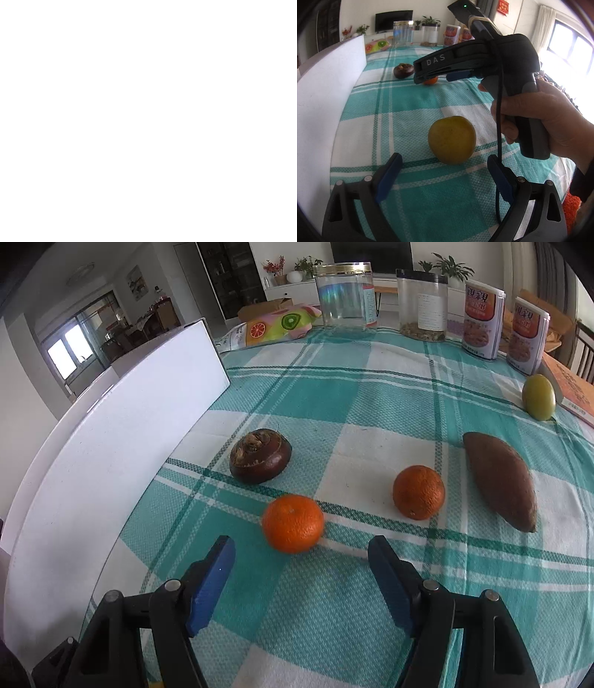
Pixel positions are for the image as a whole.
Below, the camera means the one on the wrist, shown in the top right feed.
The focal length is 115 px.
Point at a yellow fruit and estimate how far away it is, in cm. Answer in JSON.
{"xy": [452, 140], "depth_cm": 9.4}
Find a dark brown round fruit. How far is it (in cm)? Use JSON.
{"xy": [404, 71], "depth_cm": 20.5}
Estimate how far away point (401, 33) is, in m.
0.337
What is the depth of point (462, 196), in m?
0.098
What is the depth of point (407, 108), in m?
0.163
